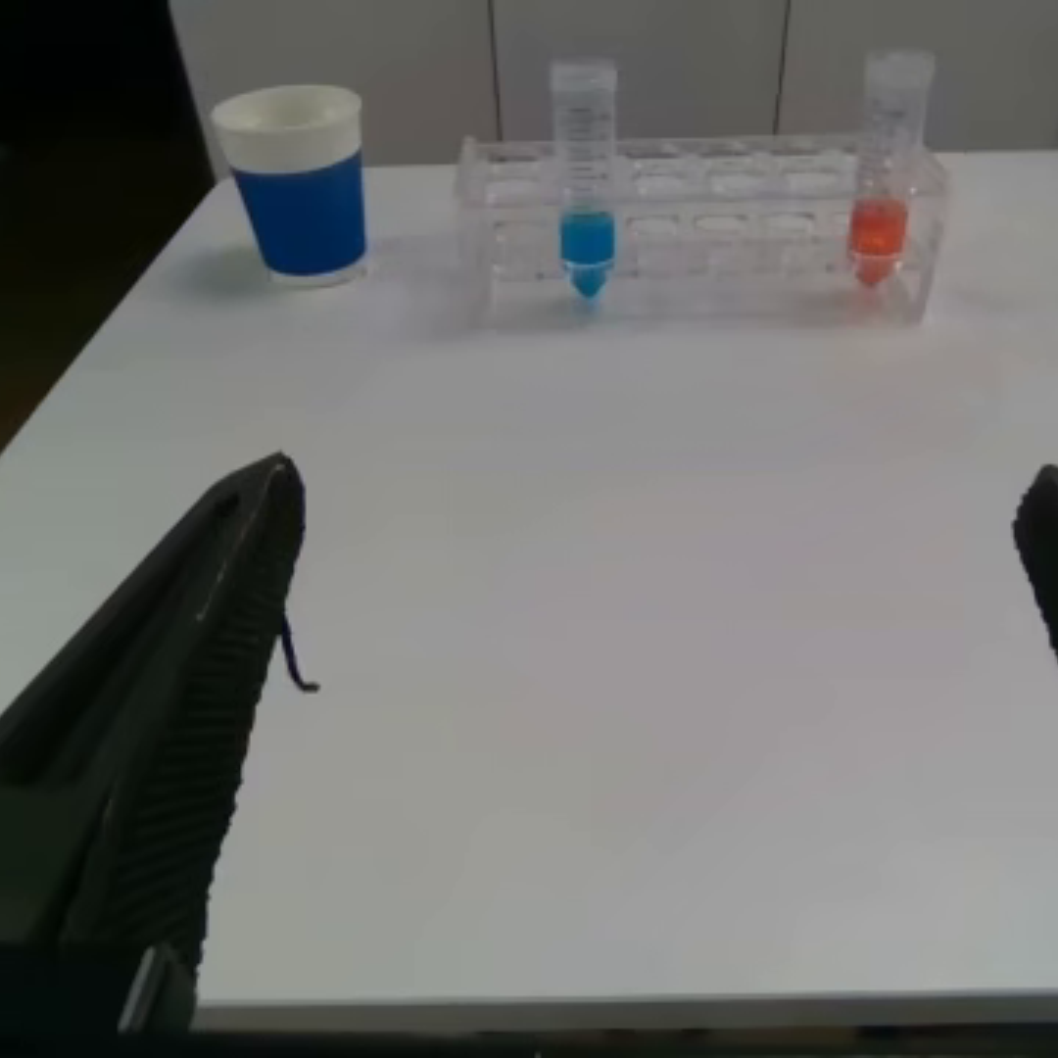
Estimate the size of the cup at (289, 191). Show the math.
True size ≈ 10.7 cm
Opposite edges: (285, 86), (293, 283)
Size in the image = √((293 − 285)² + (283 − 86)²) = 197 px
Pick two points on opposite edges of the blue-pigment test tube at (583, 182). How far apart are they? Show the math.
True size ≈ 10.9 cm
Opposite edges: (583, 60), (583, 295)
Size in the image = 295 − 60 = 235 px
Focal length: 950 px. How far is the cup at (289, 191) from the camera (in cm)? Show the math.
Distance from the camera = focal length × true size / size in the image = 950 × 10.7 / 197 = 51.6 cm
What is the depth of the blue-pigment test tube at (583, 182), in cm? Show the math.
Distance from the camera = focal length × true size / size in the image = 950 × 10.9 / 235 = 44.1 cm
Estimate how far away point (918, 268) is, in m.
0.475
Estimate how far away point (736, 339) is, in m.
0.481
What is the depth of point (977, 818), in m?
0.274
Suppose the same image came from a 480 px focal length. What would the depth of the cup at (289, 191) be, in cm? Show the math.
Distance from the camera = focal length × true size / size in the image = 480 × 10.7 / 197 = 26.1 cm
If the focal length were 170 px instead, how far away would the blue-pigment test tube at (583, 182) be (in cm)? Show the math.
Distance from the camera = focal length × true size / size in the image = 170 × 10.9 / 235 = 7.9 cm
